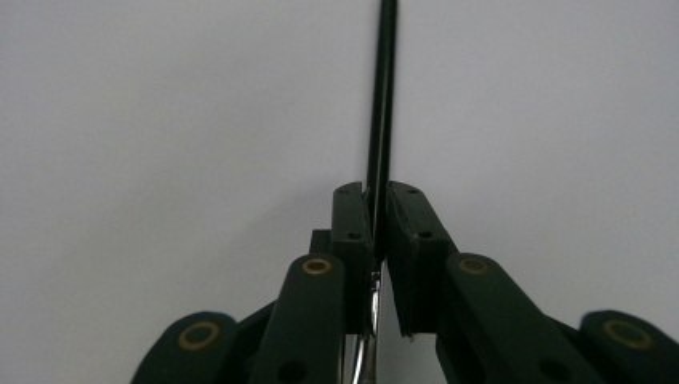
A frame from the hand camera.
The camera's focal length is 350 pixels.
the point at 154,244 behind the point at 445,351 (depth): 4 cm
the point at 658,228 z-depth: 11 cm
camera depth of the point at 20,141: 12 cm
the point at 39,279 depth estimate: 11 cm
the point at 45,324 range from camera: 11 cm
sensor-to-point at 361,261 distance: 7 cm
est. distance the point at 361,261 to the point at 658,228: 11 cm
